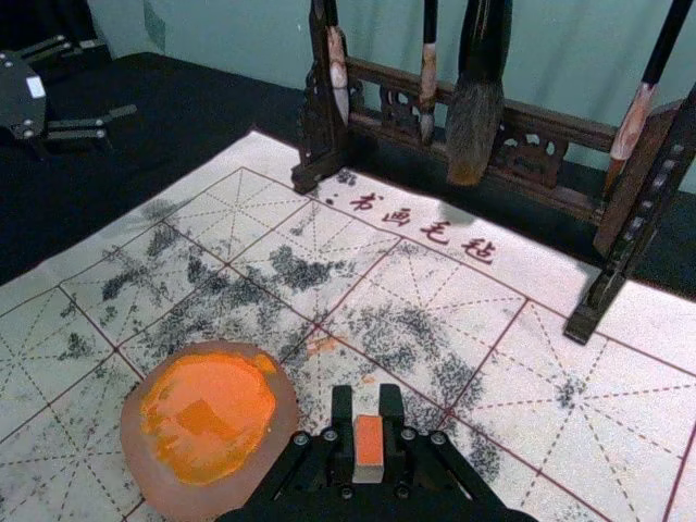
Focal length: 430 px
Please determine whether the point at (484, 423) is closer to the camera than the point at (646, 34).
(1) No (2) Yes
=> 2
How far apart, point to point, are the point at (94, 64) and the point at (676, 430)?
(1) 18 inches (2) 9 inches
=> 1
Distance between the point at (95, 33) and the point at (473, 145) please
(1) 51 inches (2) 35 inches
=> 2
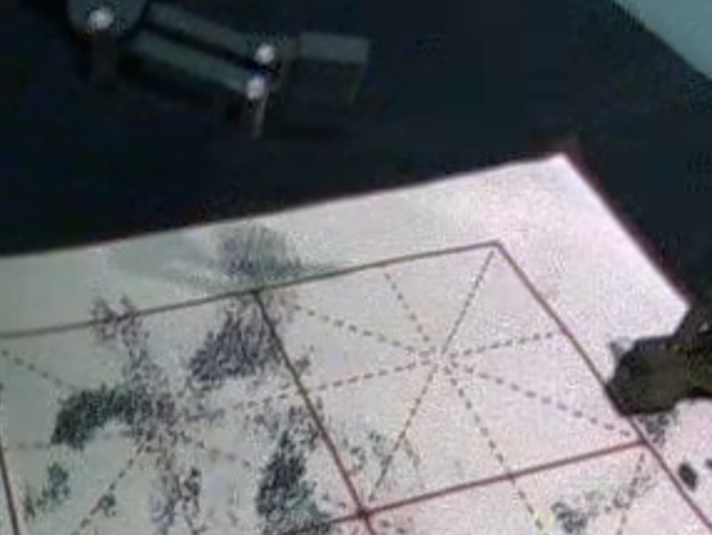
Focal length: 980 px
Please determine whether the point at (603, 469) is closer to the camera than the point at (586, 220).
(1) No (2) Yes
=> 2
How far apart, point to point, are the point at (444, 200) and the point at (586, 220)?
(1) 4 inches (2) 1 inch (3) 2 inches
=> 3
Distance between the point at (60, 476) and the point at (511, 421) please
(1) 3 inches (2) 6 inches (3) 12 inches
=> 2
